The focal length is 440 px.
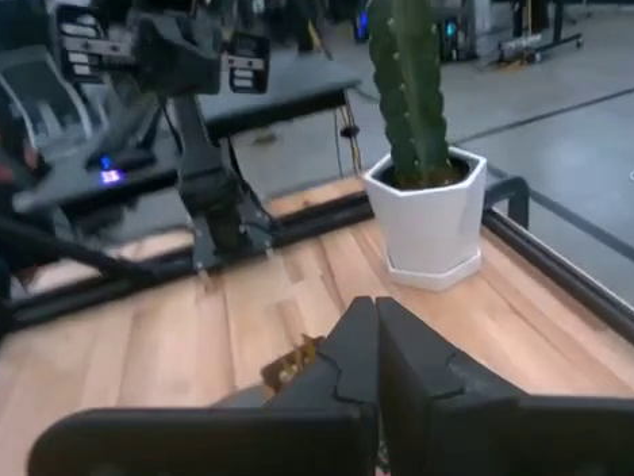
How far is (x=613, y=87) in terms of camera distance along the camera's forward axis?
3249 millimetres

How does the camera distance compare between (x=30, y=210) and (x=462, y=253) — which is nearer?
(x=462, y=253)

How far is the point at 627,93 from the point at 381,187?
11.491ft

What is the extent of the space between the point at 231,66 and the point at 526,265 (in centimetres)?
41.6

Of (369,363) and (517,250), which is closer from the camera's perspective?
(369,363)

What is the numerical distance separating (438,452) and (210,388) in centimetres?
46.9

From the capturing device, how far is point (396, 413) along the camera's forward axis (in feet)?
0.263

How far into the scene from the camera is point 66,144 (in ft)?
10.822

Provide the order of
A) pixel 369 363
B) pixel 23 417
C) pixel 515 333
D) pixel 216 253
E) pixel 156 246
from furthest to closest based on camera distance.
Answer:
pixel 156 246 → pixel 216 253 → pixel 23 417 → pixel 515 333 → pixel 369 363

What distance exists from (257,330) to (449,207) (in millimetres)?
277

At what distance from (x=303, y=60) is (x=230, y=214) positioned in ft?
2.520

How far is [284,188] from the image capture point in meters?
2.809

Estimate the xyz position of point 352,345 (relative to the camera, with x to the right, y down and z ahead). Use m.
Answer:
(0.006, 0.019, 0.077)

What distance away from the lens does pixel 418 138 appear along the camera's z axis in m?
0.477

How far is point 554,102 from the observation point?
3.251m

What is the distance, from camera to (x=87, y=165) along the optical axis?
106.8 cm

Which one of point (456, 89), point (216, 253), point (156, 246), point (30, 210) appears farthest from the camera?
point (456, 89)

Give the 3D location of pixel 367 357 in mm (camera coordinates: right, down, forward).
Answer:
(8, 20, 73)

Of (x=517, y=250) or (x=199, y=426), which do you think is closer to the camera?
(x=199, y=426)

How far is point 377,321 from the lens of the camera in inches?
3.51

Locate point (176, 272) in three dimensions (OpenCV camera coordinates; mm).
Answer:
(-217, 54, 688)

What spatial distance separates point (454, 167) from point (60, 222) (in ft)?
2.746

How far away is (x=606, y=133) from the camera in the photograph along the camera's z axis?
8.692 ft
